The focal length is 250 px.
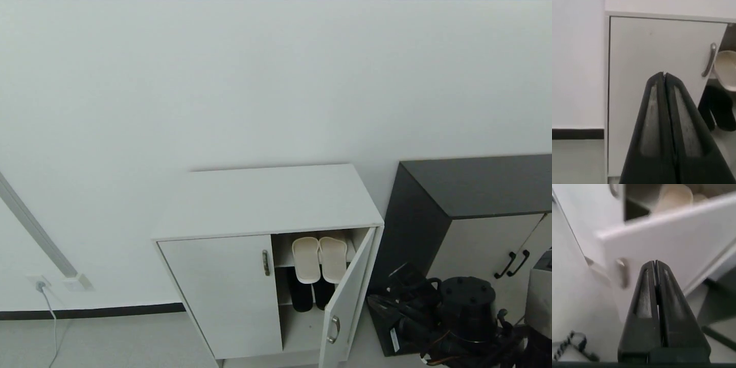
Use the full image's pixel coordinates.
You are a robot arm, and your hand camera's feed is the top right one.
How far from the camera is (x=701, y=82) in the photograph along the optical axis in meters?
0.564

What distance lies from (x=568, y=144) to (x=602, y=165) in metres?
0.173

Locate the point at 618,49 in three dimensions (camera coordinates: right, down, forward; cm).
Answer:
(-5.0, -8.2, 47.3)

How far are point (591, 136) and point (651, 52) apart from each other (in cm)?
67.8

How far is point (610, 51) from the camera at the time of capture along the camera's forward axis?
473 millimetres

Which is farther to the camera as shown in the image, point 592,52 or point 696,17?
point 592,52

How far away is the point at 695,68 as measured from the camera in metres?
0.534

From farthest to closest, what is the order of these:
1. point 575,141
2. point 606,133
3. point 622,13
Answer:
point 575,141 → point 606,133 → point 622,13

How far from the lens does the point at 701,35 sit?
479 mm

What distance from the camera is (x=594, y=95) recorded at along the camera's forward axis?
923 millimetres

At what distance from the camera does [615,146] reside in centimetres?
68.5

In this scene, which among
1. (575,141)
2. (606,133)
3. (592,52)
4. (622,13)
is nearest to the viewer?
(622,13)

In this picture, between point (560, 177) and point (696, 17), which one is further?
point (560, 177)

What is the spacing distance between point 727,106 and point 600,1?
0.527 metres

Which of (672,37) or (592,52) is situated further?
(592,52)

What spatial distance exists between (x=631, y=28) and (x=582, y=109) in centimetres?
59.5

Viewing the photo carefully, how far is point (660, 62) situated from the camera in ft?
1.675

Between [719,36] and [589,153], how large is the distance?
752mm

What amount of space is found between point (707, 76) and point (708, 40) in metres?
0.092

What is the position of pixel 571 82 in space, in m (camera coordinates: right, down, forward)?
(-0.258, -0.035, 0.869)

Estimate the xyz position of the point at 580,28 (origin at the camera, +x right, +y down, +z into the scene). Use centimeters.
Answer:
(-19.2, -18.9, 73.7)

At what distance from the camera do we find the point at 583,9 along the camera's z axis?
697mm

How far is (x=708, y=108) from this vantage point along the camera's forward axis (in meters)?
0.829
